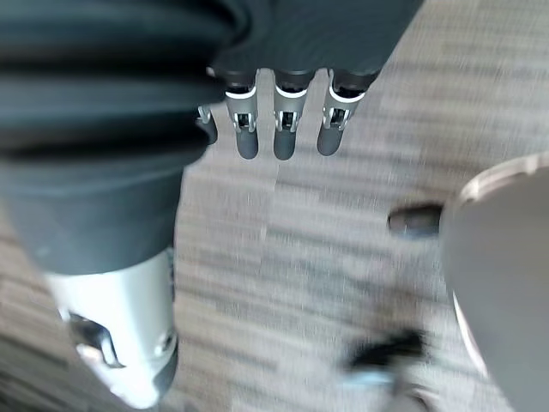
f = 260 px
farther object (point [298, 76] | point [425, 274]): Point [425, 274].
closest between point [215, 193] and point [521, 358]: Point [521, 358].
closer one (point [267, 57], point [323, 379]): Point [267, 57].
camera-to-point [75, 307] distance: 0.067 m.
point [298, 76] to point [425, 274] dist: 0.547 m.
